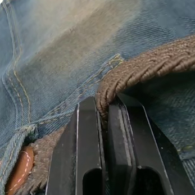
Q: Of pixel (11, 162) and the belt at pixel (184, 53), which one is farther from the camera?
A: pixel (11, 162)
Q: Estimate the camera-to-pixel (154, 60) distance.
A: roughly 0.078 meters
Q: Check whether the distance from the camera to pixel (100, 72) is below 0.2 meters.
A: yes
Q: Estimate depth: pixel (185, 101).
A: roughly 0.088 meters
